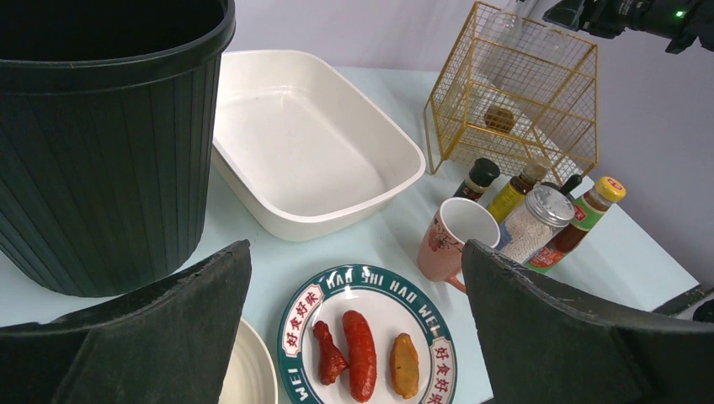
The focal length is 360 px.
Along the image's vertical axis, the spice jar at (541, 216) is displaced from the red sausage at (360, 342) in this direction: up.
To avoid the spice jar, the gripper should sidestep left.
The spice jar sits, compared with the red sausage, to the right in the photo.
